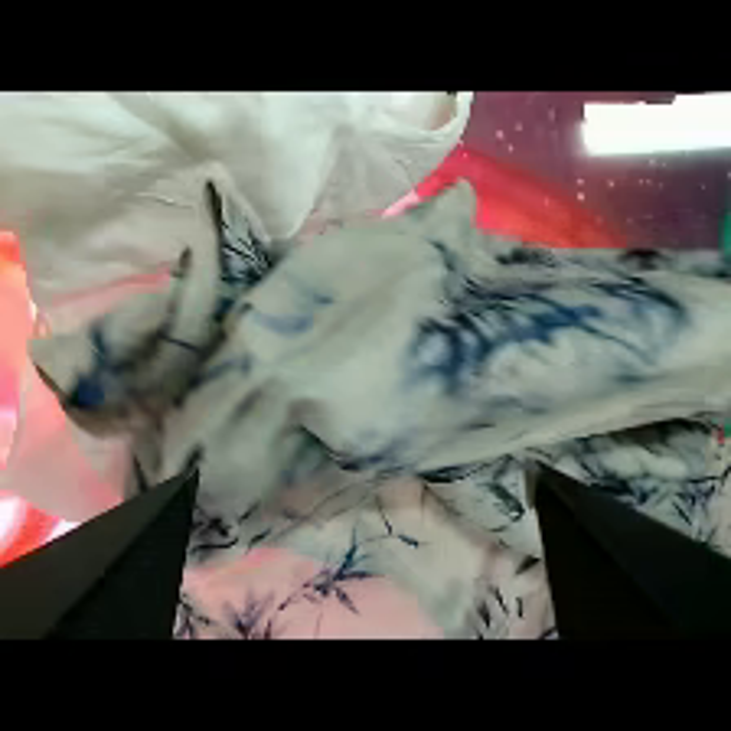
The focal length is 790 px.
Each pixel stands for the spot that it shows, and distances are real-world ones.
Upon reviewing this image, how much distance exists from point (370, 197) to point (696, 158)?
0.836 ft

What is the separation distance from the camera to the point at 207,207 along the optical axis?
0.351 m

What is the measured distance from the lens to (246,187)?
35.6 centimetres

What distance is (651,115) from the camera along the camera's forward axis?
1.701 ft

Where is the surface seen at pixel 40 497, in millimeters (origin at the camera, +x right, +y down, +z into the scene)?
(-135, 54, 351)

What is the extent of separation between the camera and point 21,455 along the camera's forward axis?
0.349 m

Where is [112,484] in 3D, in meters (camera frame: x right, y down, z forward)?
(-0.106, 0.050, 0.362)

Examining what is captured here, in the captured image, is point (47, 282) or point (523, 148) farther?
point (523, 148)

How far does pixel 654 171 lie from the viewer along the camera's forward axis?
20.39 inches

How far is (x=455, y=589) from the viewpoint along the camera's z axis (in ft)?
1.426

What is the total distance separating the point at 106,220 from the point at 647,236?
0.351m

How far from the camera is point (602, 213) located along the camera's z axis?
1.633 feet

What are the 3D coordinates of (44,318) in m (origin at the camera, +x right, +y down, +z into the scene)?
(-0.135, -0.027, 0.357)

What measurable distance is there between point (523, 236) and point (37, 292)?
27.7 centimetres

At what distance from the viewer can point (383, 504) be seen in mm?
414

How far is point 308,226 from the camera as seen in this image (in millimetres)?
391

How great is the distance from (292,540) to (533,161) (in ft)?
0.887

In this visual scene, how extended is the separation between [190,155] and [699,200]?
36.8 cm

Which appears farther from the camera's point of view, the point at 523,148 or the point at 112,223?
the point at 523,148

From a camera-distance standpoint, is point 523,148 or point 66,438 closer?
point 66,438

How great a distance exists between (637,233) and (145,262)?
0.322 m
